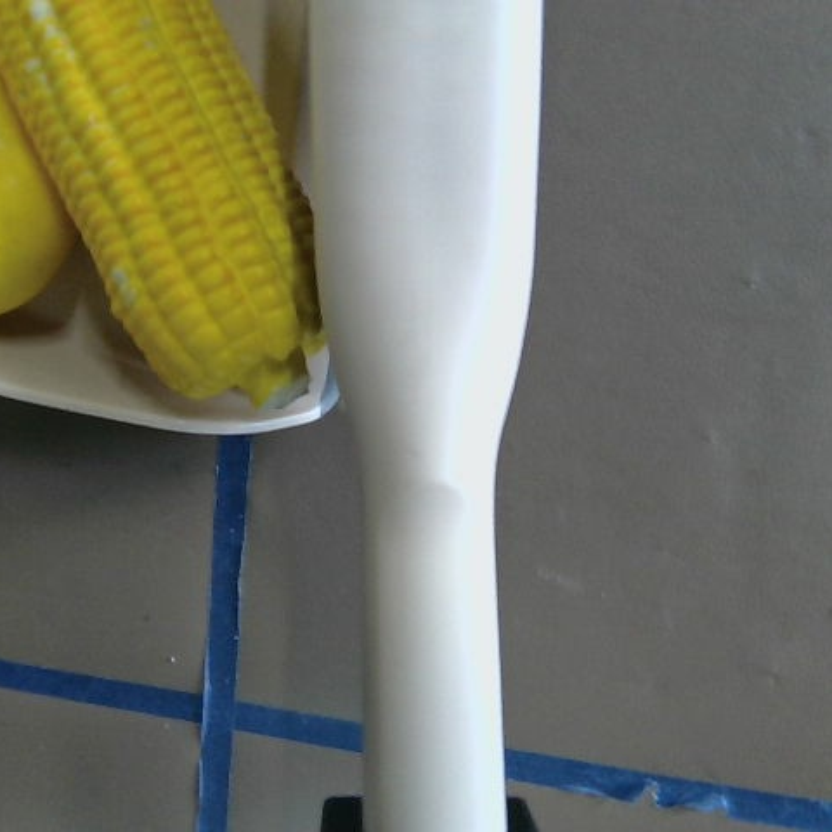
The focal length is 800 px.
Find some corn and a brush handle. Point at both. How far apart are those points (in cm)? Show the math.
Corn: at (137, 103), depth ~ 16.2 cm
Brush handle: at (423, 85), depth ~ 12.4 cm
Gap across the image ~ 5.6 cm
Depth gap = 16.2 - 12.4 = 3.8 cm
Total distance = sqrt(gap across the image**2 + depth gap**2) = sqrt(5.6**2 + 3.8**2) = 6.8 cm
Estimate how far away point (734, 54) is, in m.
0.195
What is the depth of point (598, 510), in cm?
21.9
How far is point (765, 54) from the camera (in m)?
0.193
